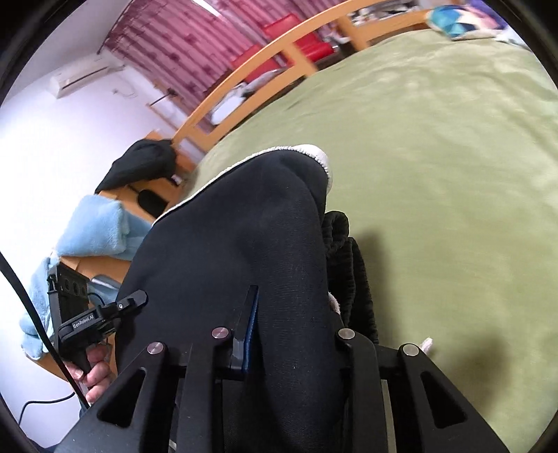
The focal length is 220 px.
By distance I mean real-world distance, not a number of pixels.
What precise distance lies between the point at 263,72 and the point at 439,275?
2.110m

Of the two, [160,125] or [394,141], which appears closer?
[394,141]

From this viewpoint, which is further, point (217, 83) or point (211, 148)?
point (217, 83)

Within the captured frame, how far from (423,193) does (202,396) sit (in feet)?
0.868

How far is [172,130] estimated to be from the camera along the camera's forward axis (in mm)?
1901

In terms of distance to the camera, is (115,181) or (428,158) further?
(115,181)

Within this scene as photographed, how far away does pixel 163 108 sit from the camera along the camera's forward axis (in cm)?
192.0

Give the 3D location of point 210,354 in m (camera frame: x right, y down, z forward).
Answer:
(-0.028, 0.044, 0.069)

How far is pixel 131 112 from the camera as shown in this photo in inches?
60.53

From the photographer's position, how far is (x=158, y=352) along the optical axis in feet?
0.204

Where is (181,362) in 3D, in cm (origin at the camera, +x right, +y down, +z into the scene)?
(-3.8, 4.6, 6.3)

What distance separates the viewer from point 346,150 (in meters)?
0.347

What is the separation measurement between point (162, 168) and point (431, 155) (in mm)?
968

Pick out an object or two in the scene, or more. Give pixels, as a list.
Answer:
- pants (227,251)

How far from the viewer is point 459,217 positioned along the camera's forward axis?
16.5cm

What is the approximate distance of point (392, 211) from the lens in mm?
227

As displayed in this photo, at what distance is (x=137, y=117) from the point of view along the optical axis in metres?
1.586

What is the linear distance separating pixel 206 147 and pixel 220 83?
54.25 inches
